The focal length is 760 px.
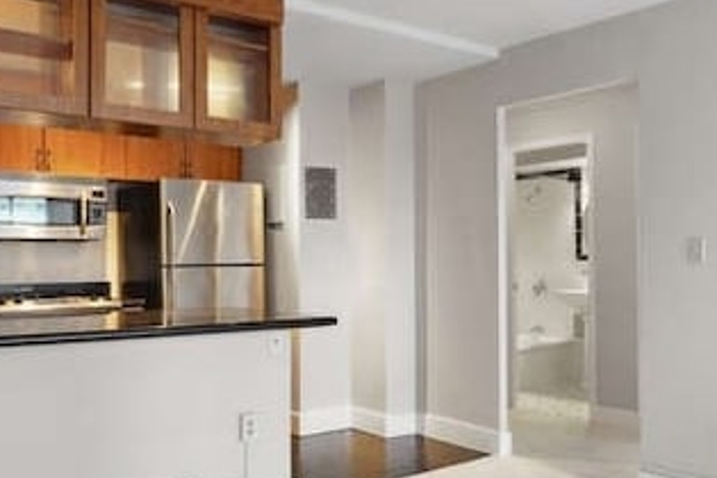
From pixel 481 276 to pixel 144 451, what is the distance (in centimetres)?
236

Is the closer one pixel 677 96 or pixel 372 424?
pixel 677 96

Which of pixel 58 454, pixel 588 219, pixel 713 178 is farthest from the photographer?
pixel 588 219

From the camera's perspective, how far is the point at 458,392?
15.8 ft

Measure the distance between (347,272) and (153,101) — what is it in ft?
7.67

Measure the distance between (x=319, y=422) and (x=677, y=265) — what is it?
2.58 m

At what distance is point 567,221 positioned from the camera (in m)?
6.79

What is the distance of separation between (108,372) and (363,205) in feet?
8.39

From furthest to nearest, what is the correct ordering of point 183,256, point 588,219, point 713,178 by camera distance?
point 588,219
point 183,256
point 713,178

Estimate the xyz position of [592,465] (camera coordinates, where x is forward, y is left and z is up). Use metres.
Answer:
(4.30, -1.32, -1.28)

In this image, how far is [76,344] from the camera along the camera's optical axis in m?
2.92

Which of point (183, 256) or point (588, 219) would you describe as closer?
point (183, 256)

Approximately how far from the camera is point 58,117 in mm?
2976

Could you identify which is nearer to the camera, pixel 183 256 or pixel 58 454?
pixel 58 454

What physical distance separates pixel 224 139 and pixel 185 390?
1.15 m

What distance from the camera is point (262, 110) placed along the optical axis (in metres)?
3.53

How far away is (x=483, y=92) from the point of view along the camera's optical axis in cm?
464

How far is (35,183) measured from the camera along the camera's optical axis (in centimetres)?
463

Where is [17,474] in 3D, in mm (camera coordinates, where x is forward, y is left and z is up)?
(2788, 1263, -872)

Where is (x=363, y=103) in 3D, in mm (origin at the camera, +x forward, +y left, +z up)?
(5234, -29, 928)

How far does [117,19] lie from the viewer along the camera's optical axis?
3151 mm

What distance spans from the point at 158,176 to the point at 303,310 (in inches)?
52.6

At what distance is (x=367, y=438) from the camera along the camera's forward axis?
16.2 feet
